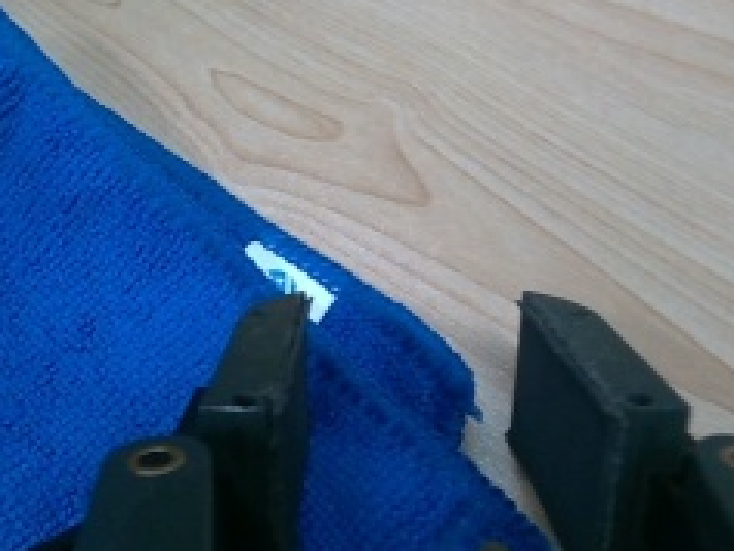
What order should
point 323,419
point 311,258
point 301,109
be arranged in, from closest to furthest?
point 323,419, point 311,258, point 301,109

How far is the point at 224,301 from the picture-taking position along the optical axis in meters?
0.10

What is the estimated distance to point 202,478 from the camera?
0.06 m

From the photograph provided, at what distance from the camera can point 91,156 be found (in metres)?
0.12

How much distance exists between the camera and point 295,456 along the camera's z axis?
77 mm

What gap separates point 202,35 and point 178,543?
0.14 meters

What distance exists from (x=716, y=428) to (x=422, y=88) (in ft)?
0.29

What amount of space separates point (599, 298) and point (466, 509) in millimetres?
54

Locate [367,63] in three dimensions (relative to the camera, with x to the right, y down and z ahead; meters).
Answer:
(0.000, -0.047, 0.153)

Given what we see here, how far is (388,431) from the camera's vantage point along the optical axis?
8.6cm

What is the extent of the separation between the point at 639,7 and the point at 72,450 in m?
0.14

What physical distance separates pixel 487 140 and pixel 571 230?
1.04 inches

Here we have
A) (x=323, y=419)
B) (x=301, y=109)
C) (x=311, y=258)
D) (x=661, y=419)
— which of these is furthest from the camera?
(x=301, y=109)

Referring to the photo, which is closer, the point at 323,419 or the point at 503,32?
the point at 323,419

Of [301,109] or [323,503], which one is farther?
[301,109]

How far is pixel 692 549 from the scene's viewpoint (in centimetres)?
6.3

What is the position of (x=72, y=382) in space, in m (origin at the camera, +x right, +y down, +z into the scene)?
(-0.043, 0.016, 0.097)

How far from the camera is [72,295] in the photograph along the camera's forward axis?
103 mm

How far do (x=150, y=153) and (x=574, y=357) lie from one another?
0.278ft

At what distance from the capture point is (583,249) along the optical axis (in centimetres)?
12.4

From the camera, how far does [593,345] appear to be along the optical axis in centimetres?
7.9

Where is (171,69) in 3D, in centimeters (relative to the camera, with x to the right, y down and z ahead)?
(-4.5, -4.8, 15.8)

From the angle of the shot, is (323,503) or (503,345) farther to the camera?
(503,345)
